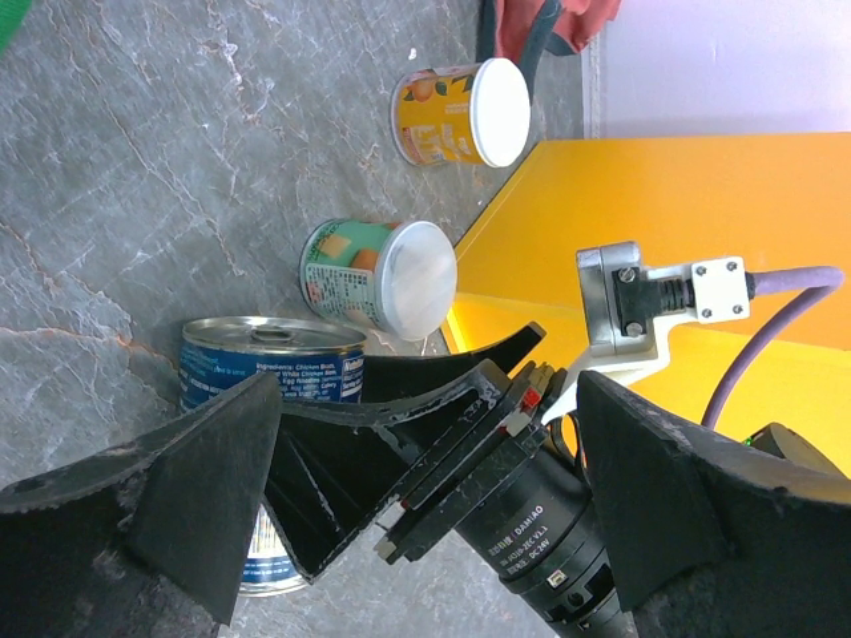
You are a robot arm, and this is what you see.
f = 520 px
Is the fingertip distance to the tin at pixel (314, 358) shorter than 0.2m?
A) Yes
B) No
A) Yes
